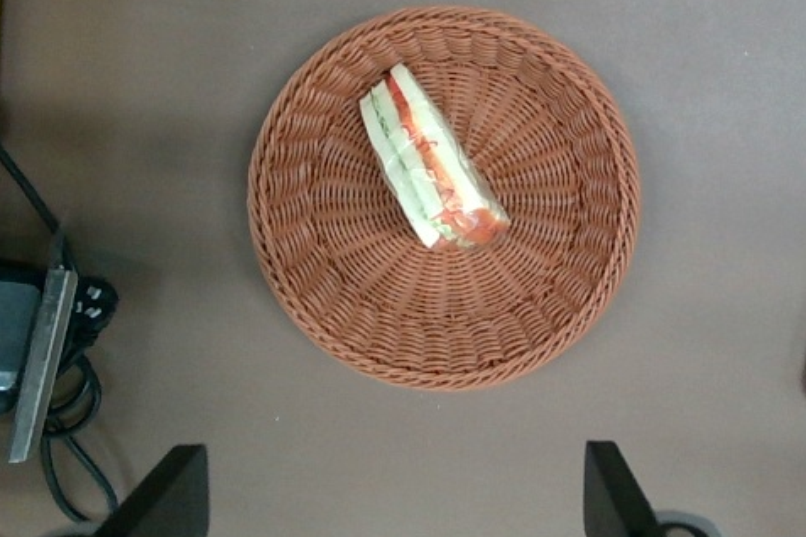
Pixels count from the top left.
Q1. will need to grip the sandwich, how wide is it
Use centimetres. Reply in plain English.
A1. Maybe 5.6 cm.

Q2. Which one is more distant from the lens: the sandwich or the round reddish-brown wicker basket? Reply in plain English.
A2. That would be the round reddish-brown wicker basket.

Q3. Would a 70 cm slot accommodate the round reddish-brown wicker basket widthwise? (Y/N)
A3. Y

